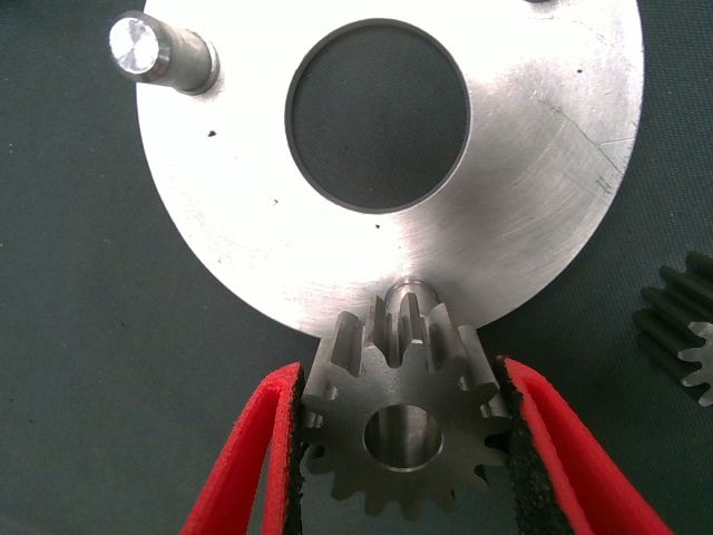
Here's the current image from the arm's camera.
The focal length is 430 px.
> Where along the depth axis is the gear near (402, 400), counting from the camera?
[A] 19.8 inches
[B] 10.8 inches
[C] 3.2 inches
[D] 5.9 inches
C
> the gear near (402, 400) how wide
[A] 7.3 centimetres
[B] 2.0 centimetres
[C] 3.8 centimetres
C
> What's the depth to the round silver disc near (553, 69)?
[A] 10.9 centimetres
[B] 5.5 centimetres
A
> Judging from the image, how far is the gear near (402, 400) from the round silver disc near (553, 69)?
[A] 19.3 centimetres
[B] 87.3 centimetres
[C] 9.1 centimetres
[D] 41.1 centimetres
C
